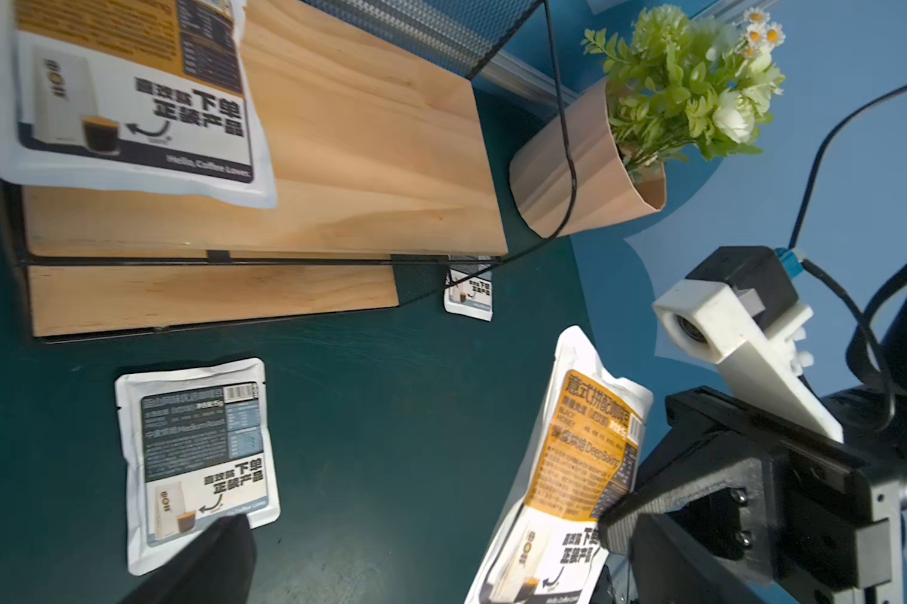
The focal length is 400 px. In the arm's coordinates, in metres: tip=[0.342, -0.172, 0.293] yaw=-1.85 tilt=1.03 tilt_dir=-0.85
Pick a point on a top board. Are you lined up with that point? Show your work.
Top board: at (368, 117)
Going straight down, the gripper lands at: (188, 464)
Offset right in the image: about 0.031 m
Offset up in the image: about 0.194 m
Image right, in the arm's axes = (cos(yaw), sin(yaw)) = (cos(-1.85), sin(-1.85)) = (-0.276, -0.961)
Image up, in the arm's axes = (-sin(yaw), cos(yaw)) = (0.961, -0.276)
Move = offset right * image right + offset up * image up = 0.031 * (-0.276, -0.961) + 0.194 * (0.961, -0.276) = (0.178, -0.083) m
Goal = tip + move = (0.342, -0.172) + (0.178, -0.083) = (0.520, -0.255) m
Distance to move = sqrt(0.178^2 + (-0.083)^2) = 0.196 m
Lined up (within 0.02 m)? 0.196 >= 0.02, so no
